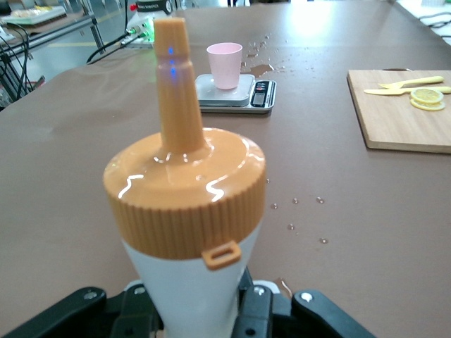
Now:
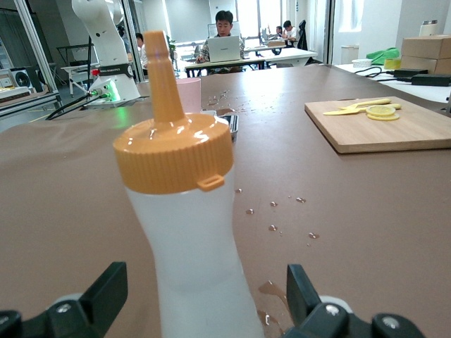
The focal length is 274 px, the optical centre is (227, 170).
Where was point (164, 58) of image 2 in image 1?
moved
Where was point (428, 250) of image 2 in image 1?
[416, 271]
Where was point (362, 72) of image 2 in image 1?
[428, 18]
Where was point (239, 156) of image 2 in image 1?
[272, 137]
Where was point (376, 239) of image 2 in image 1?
[375, 252]
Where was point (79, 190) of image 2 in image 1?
hidden
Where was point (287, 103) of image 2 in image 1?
[330, 65]
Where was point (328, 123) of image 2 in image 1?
[365, 106]
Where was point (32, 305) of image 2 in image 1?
[110, 268]
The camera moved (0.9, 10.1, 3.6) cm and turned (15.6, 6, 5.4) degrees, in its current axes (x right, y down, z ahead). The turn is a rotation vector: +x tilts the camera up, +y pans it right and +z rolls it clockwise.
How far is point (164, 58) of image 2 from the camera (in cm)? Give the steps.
Same point in image 1: it moved, so can't triangulate
Depth by eye: about 11.4 cm
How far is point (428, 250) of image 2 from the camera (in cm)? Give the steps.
Same point in image 1: (416, 271)
Lens distortion: small
Without the rotation = (416, 271) rotated by (-15.6, -6, -5.4) degrees = (411, 337)
Parallax in y = 337 - 250 = 87 px
Pixels from centre = 337 - 170 = 167 px
Depth = (focal length * move down - pixels from centre * move ahead) / parallax = (274 * 10.1 - 167 * 3.6) / 87 = (2767.4 - 601.2) / 87 = 2166.2 / 87 = 24.9 cm
